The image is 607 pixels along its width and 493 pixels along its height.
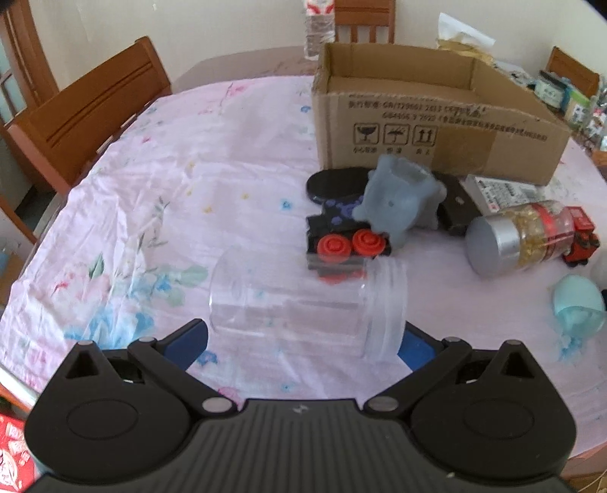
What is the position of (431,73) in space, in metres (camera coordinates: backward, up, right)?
(-0.341, 0.285, 0.207)

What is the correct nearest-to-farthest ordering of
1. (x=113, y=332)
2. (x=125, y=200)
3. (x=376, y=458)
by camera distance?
1. (x=376, y=458)
2. (x=113, y=332)
3. (x=125, y=200)

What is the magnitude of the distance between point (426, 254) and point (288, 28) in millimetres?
1328

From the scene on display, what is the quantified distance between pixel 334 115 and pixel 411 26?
1.29m

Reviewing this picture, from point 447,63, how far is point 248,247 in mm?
414

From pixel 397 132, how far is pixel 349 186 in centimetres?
6.0

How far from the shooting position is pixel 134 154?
30.5cm

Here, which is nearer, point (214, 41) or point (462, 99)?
point (462, 99)

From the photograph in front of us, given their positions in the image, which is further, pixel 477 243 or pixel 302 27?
pixel 302 27

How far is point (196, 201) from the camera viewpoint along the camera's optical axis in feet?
0.77

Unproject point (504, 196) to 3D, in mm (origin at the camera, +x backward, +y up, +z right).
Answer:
(-200, 52, 182)

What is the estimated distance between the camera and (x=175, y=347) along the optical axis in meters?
0.10

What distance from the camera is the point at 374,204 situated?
0.498ft

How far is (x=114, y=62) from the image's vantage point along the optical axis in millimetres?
392

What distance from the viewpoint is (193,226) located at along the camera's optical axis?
21.8 cm

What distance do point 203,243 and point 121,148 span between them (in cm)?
26.2

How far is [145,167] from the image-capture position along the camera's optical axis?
11.06 inches

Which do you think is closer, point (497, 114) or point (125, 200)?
point (497, 114)

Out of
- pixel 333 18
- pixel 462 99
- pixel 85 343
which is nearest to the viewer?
pixel 85 343

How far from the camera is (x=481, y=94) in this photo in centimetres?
32.0

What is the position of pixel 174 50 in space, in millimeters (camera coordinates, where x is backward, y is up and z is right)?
(-1063, 1053, -648)

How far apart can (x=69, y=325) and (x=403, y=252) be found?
268 millimetres

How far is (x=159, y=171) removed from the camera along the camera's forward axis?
0.886 ft
